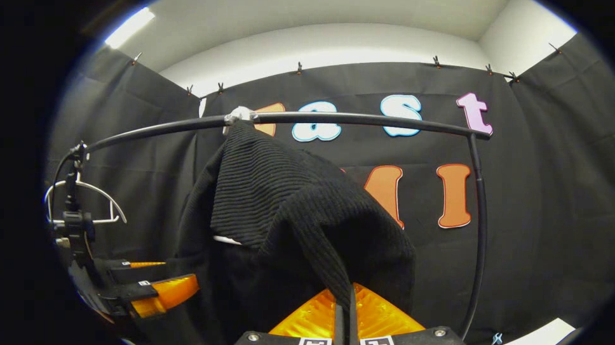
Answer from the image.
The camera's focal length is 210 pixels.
1. Estimate how far from the lens the spot at x=445, y=255 is. [mm] Just the number.
665
2. Can you tell how far the spot at x=403, y=195 is from the camera in mm? Just the number.
784
3. Report the point-to-point distance between the spot at x=434, y=221 and the spot at x=382, y=70. [mm] Just the number.
1014
4. Give the depth of the spot at x=207, y=74 relative to the camera. [mm] Just the number.
1593
5. does the spot at x=434, y=221 exceed 1100 millimetres in distance from the camera
Nope.
6. distance camera the spot at x=497, y=256
[mm] Just the number.
566
7. Camera-wise, the spot at x=382, y=70 or the spot at x=326, y=65, which is closer?
spot at x=382, y=70
8. So how far is the spot at x=497, y=256 from the spot at x=326, y=65 in mm? Just the number.
1648
